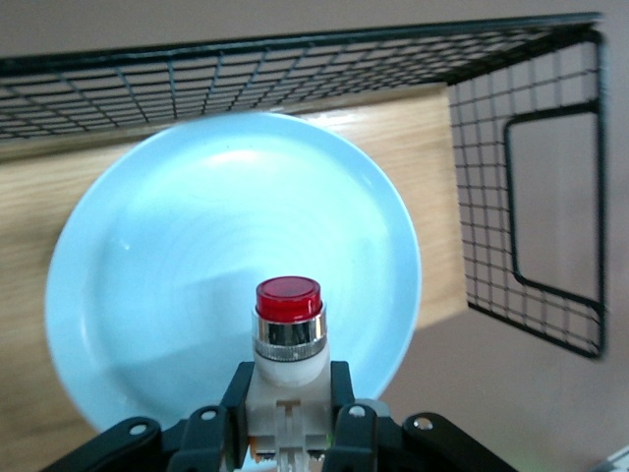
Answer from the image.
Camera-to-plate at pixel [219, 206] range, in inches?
8.2 in
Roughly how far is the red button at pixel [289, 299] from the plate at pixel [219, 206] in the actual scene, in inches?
3.8 in
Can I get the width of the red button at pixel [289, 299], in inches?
0.9 in
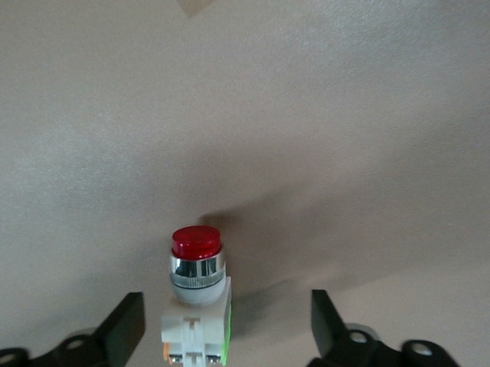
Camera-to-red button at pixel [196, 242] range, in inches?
5.4 in
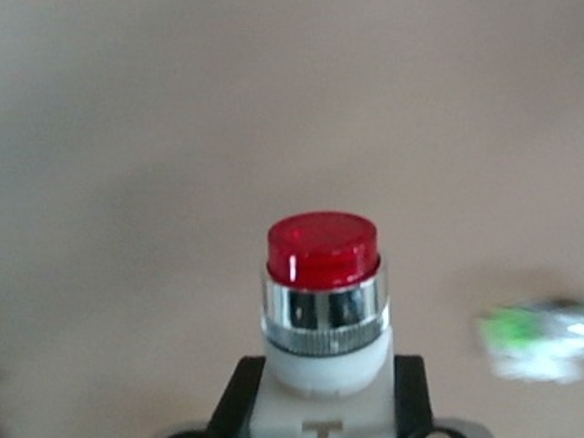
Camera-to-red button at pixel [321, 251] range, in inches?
5.2 in
